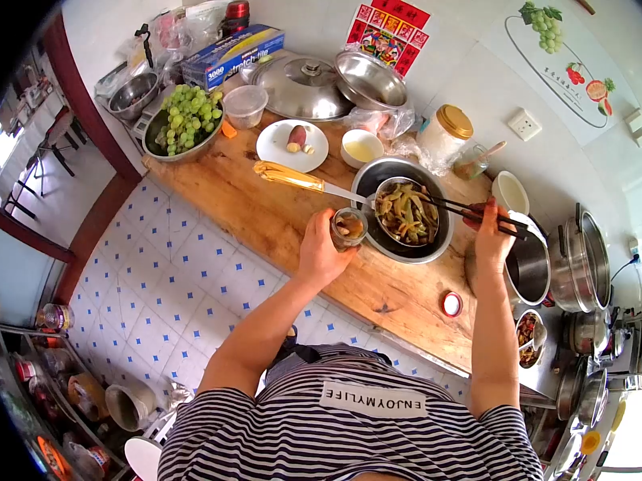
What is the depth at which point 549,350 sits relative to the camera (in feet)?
2.008

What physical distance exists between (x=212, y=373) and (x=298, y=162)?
0.476 m

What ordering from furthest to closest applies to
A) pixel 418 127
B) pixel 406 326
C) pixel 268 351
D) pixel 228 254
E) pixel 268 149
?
pixel 228 254
pixel 418 127
pixel 268 149
pixel 406 326
pixel 268 351

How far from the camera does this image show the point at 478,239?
329 millimetres

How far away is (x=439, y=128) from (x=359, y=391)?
26.65 inches

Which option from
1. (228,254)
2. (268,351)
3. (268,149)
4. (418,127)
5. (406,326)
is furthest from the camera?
(228,254)

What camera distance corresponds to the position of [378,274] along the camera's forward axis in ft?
1.748

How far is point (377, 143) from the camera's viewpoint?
579mm

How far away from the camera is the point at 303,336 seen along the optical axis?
50.18 inches

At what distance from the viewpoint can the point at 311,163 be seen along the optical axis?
0.579 metres

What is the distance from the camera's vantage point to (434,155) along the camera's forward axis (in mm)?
643

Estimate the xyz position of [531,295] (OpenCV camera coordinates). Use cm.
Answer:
(62.0, 16.1, 51.9)

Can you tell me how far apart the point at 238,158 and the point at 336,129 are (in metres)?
0.272

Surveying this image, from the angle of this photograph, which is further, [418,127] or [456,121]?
[418,127]

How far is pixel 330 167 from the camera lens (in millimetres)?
596

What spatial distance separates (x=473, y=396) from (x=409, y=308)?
0.882ft

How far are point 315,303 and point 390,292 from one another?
34.41 inches

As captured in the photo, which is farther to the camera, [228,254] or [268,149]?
[228,254]

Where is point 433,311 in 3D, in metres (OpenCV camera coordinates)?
(0.267, 0.171, 0.529)

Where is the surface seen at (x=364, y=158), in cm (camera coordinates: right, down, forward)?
(10.2, -20.2, 57.1)

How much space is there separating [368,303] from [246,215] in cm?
32.7

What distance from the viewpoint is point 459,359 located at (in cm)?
49.6

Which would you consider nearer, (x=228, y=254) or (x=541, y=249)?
(x=541, y=249)
